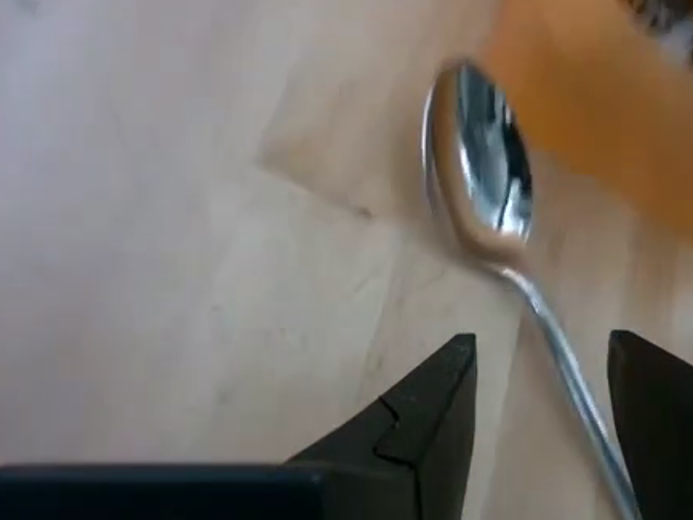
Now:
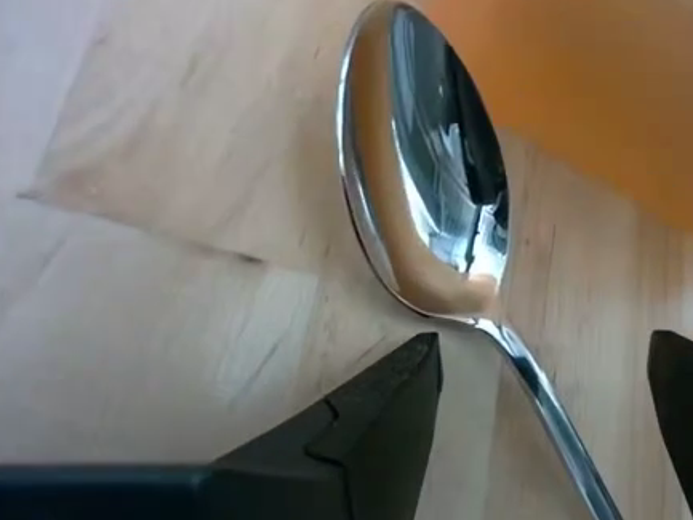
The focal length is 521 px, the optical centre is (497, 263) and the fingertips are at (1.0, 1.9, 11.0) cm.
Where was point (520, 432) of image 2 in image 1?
[538, 363]
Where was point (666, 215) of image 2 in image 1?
[663, 215]
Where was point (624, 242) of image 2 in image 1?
[625, 237]
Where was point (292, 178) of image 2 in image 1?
[392, 165]
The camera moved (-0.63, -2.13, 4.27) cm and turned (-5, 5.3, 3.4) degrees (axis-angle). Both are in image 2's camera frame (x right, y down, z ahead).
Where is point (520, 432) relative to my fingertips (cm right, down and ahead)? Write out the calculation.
Match in image 1: (538, 363)
Lens distortion: small
With the camera's turn undone = (538, 363) rotated by (5, -5.3, -3.4) degrees = (494, 315)
Parallax in y = 315 − 432 = -117 px
Pixels from centre = 315 − 263 = 52 px
Depth = (focal length × move down − pixels from centre × move ahead) ÷ parallax = (521 × (-2.13) − 52 × 4.27) ÷ (-117) = (-1109.73 − 222.04) ÷ (-117) = -1331.77 ÷ (-117) = 11.4 cm
Right of the camera = (x − centre x) × depth ÷ focal length = (520 − 497) × 11.4 ÷ 521 = 0.5 cm
Down from the camera = (y − centre y) × depth ÷ focal length = (432 − 263) × 11.4 ÷ 521 = 3.7 cm
From the fingertips = (right, down, depth) − fingertips = (0.5, 3.7, 11.4) − (1.0, 1.9, 11.0) = (-0.5, 1.8, 0.4) cm
If I closed now, would that point be between the fingertips? no
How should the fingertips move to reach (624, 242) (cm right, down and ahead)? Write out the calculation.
Match in image 1: (625, 237)
Lens distortion: small
With the camera's turn undone = (625, 237) rotated by (5, -5.3, -3.4) degrees = (573, 186)
Parallax in y = 186 − 242 = -56 px
Pixels from centre = 186 − 263 = -77 px
Depth = (focal length × move down − pixels from centre × move ahead) ÷ parallax = (521 × (-2.13) − (-77) × 4.27) ÷ (-56) = (-1109.73 − (-328.79)) ÷ (-56) = -780.94 ÷ (-56) = 13.9 cm
Right of the camera = (x − centre x) × depth ÷ focal length = (624 − 497) × 13.9 ÷ 521 = 3.4 cm
Down from the camera = (y − centre y) × depth ÷ focal length = (242 − 263) × 13.9 ÷ 521 = -0.6 cm
From the fingertips = (right, down, depth) − fingertips = (3.4, -0.6, 13.9) − (1.0, 1.9, 11.0) = (2.4, -2.5, 2.9) cm
If I closed now, would that point be between the fingertips? no
